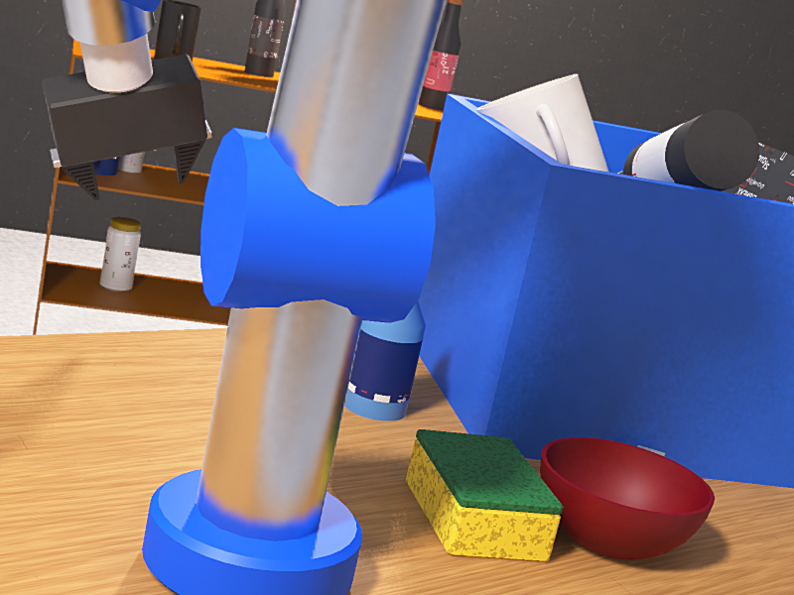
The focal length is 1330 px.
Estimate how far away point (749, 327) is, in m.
0.994
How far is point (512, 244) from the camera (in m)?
0.975
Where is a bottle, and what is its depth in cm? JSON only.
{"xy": [699, 153], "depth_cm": 99.8}
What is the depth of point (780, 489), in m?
1.039
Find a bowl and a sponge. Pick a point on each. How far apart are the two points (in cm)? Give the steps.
Bowl: at (625, 486), depth: about 91.5 cm
Sponge: at (482, 497), depth: about 80.4 cm
Gap across the image: about 10.6 cm
Depth gap = 91.5 - 80.4 = 11.1 cm
Distance = sqrt(gap across the image^2 + depth gap^2) = sqrt(10.6^2 + 11.1^2) = 15.3 cm
